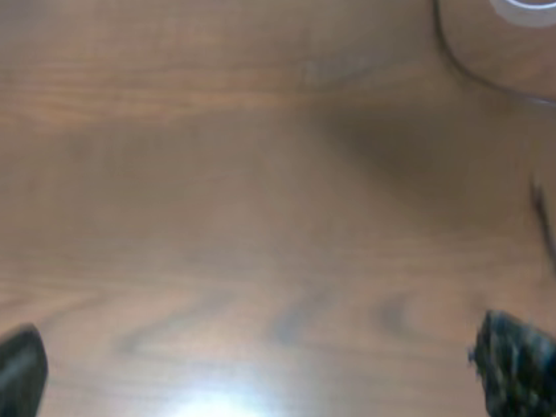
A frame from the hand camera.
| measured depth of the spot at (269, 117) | 16.8 inches |
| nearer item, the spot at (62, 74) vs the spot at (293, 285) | The spot at (293, 285) |
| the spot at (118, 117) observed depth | 17.1 inches |
